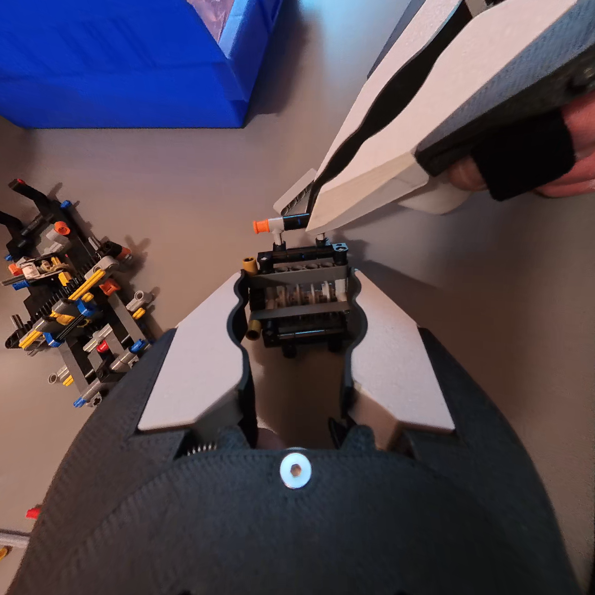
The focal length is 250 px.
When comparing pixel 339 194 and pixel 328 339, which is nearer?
pixel 339 194

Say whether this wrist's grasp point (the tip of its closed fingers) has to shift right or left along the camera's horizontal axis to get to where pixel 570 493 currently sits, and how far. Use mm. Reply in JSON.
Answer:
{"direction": "right", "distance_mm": 119}

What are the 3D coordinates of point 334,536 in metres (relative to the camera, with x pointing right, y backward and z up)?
(0.006, -0.041, -0.039)

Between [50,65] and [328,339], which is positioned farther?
[50,65]

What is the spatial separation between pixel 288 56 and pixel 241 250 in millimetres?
176

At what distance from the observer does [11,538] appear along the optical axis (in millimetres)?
155

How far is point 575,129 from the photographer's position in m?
0.072

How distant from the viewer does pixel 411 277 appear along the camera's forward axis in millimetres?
145

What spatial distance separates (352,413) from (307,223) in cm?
9.5

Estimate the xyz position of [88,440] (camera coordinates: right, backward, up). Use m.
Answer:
(-0.049, -0.058, -0.033)

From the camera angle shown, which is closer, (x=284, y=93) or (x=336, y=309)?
(x=336, y=309)

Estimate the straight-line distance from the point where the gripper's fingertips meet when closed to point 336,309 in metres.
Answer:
0.038

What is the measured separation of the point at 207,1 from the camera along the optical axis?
0.191m

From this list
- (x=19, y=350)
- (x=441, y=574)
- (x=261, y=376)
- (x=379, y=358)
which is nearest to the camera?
(x=441, y=574)

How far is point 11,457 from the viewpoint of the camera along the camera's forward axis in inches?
6.82

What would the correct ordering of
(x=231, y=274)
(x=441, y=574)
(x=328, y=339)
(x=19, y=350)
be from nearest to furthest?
(x=441, y=574) < (x=328, y=339) < (x=231, y=274) < (x=19, y=350)

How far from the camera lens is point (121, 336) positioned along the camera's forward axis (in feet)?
0.548

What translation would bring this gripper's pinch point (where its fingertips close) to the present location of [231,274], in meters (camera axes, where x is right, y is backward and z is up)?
(-0.046, -0.020, 0.001)

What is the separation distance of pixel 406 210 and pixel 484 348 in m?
0.089

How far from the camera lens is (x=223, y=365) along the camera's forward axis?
76 millimetres

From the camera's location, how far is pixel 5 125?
0.277 meters

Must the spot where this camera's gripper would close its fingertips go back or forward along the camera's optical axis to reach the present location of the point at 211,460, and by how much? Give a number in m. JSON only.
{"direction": "back", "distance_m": 0.101}

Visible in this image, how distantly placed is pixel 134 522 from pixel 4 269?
11.76 inches

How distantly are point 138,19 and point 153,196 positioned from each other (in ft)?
0.336

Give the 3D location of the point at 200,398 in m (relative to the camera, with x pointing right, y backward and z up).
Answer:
(-0.026, -0.067, -0.027)

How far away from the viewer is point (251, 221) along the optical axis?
178 millimetres

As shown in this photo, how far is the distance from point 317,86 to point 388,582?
260 mm
